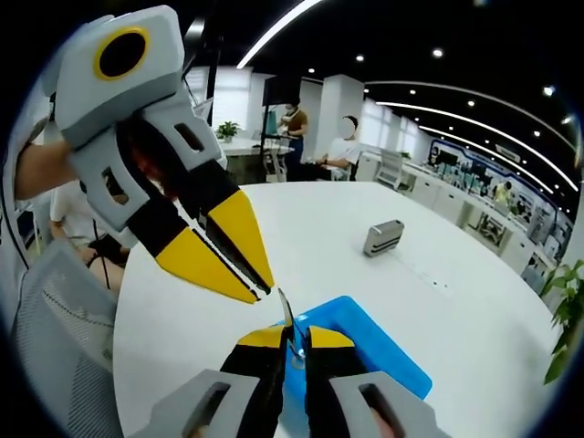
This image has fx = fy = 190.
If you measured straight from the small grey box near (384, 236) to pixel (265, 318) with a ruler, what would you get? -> About 29.1 centimetres.
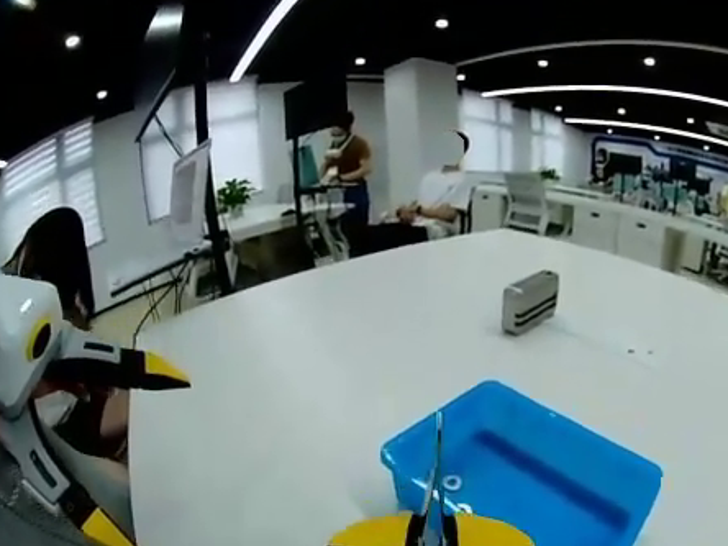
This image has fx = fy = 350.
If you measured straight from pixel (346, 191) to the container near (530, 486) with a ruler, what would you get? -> About 230.8 centimetres.
